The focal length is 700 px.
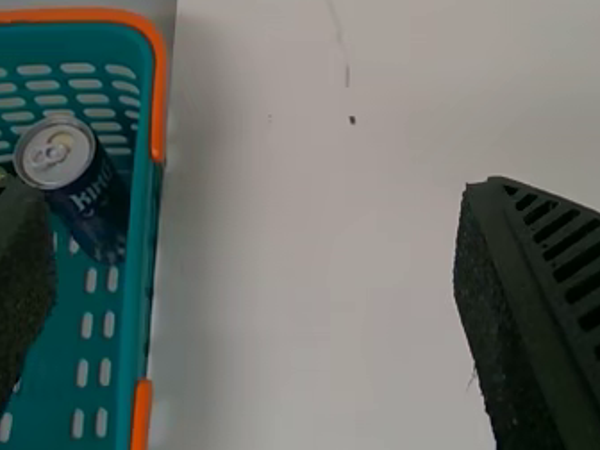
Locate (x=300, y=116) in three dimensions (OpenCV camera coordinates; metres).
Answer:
(0.000, -0.075, 0.479)

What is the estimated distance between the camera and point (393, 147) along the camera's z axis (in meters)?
0.467

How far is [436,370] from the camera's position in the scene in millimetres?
414

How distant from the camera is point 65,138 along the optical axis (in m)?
0.467

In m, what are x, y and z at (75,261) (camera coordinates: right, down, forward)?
(-0.191, 0.030, 0.601)

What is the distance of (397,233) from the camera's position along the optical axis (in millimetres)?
446

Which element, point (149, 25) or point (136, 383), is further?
point (149, 25)

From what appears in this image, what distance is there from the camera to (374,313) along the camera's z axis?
1.404 ft

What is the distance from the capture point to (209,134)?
1.566 ft

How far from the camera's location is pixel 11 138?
0.586m

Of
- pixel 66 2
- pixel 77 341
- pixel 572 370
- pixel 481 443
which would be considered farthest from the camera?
pixel 66 2

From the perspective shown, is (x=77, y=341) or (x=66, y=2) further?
(x=66, y=2)

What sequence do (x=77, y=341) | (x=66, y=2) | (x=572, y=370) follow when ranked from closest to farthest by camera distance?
1. (x=572, y=370)
2. (x=77, y=341)
3. (x=66, y=2)

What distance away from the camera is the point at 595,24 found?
0.493 meters

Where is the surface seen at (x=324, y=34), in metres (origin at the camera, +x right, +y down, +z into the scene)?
(0.018, -0.140, 0.502)

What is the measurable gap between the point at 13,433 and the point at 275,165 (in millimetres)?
297

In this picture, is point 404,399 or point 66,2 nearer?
point 404,399

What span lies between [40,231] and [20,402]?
0.500 m

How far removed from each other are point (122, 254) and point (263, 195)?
0.567ft

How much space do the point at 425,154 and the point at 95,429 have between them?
0.325m

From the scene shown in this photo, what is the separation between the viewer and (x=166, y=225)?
17.93 inches

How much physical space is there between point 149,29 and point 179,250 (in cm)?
14.5

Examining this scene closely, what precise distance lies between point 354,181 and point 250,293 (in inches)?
3.91
